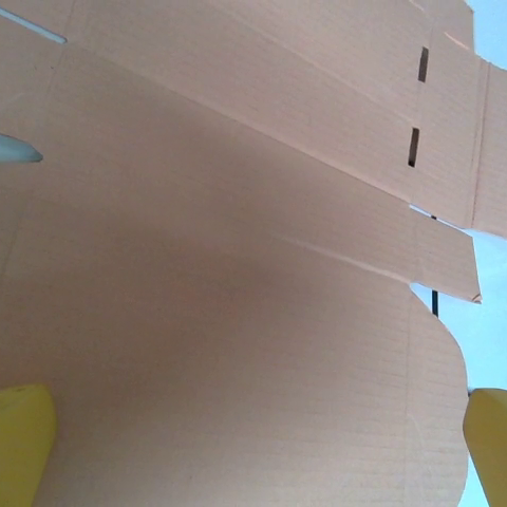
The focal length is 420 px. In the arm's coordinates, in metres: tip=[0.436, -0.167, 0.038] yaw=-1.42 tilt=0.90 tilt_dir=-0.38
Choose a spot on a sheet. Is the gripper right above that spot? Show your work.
Sheet: pixel (233, 264)
Going straight down, the gripper lands at: (199, 401)
Offset right in the image ~ 0.010 m
Offset up in the image ~ 0.042 m
Image right, in the arm's axes = (cos(yaw), sin(yaw)) = (cos(-1.42), sin(-1.42)) = (0.150, -0.989)
Image up, in the arm's axes = (-sin(yaw), cos(yaw)) = (0.989, 0.150)
Move = offset right * image right + offset up * image up = 0.010 * (0.150, -0.989) + 0.042 * (0.989, 0.150) = (0.043, -0.004) m
New position = tip + move = (0.436, -0.167) + (0.043, -0.004) = (0.479, -0.171) m
Length of the move = sqrt(0.043**2 + (-0.004)**2) = 0.043 m
Lined up (within 0.02 m)? 0.043 >= 0.02, so no
